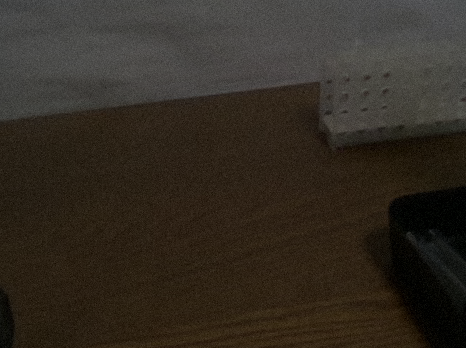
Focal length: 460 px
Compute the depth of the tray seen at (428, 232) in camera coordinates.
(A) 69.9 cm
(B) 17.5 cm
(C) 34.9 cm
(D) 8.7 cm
(C) 34.9 cm
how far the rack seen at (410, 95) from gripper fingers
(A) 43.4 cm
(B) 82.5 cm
(A) 43.4 cm
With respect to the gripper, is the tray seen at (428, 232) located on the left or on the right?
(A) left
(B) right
(B) right
